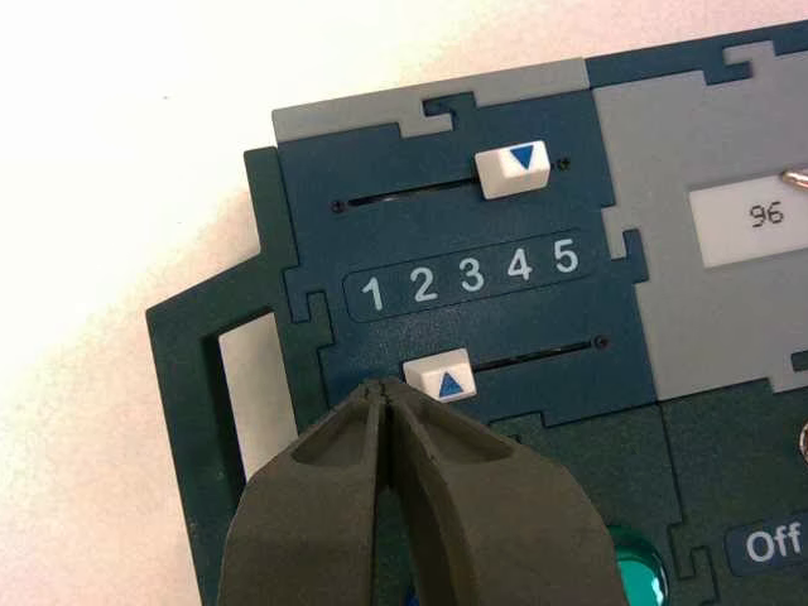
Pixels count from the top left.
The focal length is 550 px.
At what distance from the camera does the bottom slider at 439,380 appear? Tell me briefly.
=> 14.9 centimeters, roughly.
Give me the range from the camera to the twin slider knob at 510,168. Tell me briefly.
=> Approximately 15.1 centimeters.
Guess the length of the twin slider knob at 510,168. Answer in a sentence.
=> It comes to about 2.0 centimeters.
